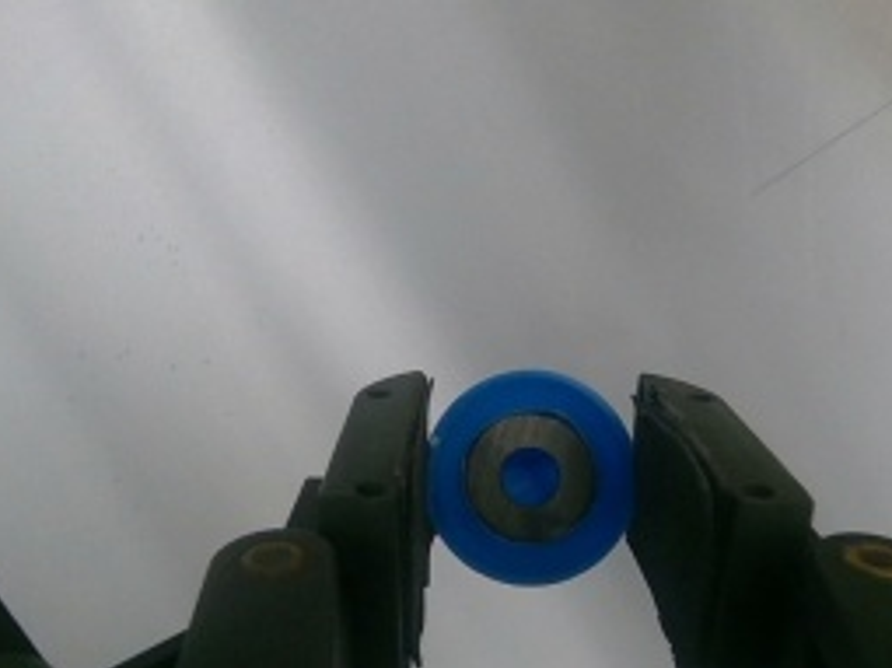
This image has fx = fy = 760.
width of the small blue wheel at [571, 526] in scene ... 2.4 cm.
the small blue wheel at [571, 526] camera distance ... 8.9 cm.
